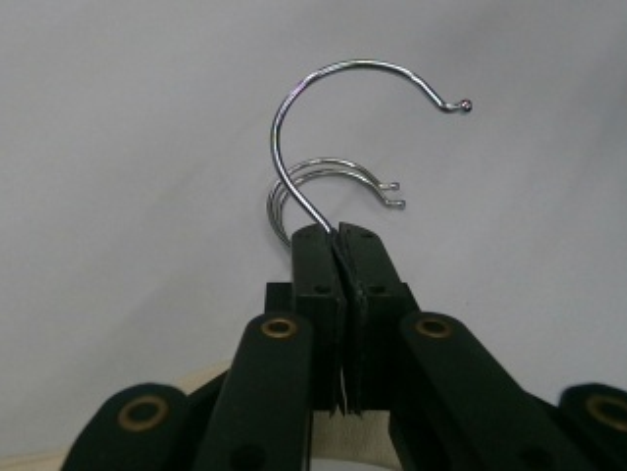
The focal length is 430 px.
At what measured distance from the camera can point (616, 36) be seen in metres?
0.244

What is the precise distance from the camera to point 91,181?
0.171 m

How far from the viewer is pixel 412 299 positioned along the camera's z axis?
0.081 meters

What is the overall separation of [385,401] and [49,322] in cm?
12.2

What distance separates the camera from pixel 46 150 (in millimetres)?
176

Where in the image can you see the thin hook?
[277, 126]

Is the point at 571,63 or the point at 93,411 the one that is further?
the point at 571,63

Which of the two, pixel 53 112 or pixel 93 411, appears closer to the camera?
pixel 93 411

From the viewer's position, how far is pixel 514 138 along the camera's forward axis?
202mm

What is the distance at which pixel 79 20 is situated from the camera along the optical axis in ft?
0.714

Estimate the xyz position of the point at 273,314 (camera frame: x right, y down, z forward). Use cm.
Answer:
(-0.7, 1.4, 7.5)

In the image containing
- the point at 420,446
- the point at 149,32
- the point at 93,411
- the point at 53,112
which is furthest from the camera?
the point at 149,32

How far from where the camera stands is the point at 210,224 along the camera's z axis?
16.6cm

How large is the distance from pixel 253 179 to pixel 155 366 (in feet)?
0.271

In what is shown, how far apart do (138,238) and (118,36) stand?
122 mm

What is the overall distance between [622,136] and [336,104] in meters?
0.135

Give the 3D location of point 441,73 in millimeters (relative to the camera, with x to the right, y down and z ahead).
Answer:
(65, -82, 220)

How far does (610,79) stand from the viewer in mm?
226
